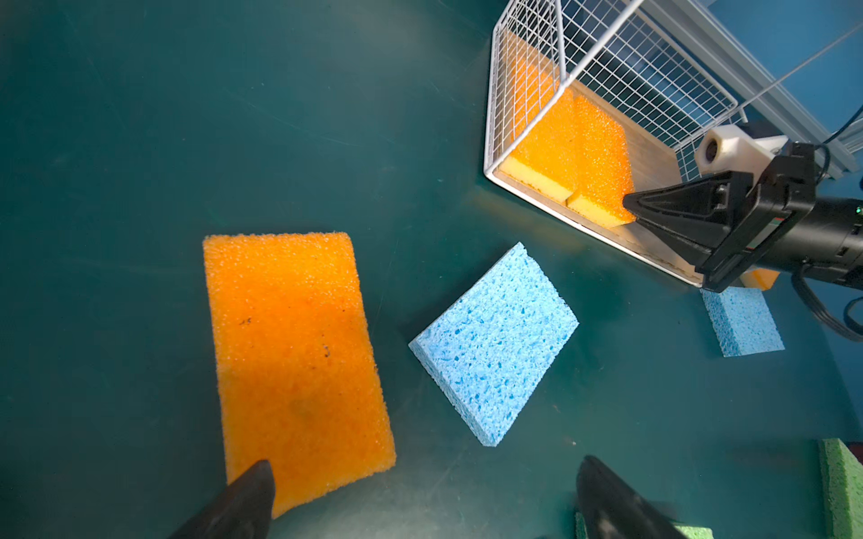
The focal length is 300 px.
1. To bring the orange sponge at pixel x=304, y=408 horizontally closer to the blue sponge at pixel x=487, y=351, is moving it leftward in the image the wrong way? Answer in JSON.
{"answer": "yes"}
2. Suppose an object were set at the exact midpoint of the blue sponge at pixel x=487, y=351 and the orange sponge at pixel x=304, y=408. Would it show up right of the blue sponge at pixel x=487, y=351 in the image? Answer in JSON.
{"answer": "no"}
